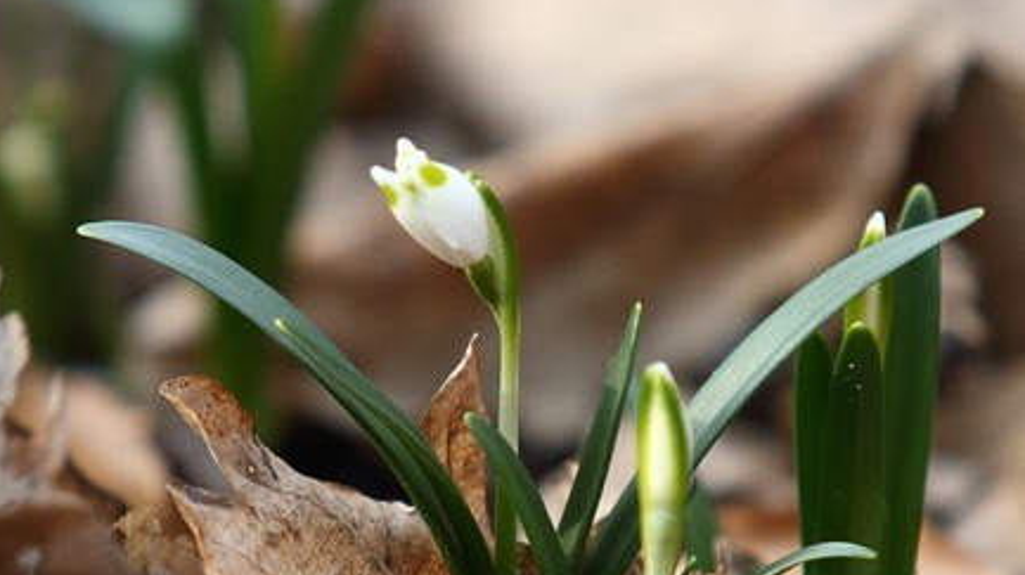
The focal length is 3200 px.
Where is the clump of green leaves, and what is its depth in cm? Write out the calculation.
Location: (559, 547)
Edge pixels: (91, 228), (851, 554)
Apparent span = √((851 − 91)² + (554 − 228)²) = 827 px
Real span ≈ 11.7 cm
Depth = focal length × real span ÷ apparent span = 3200 × 11.7 ÷ 827 = 45.3 cm
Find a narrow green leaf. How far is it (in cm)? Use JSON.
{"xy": [910, 431], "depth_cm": 49.0}
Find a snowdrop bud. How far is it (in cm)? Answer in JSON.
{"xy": [661, 481], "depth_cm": 41.6}
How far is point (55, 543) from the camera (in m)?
0.425
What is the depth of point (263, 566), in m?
0.473
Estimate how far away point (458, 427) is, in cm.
49.2
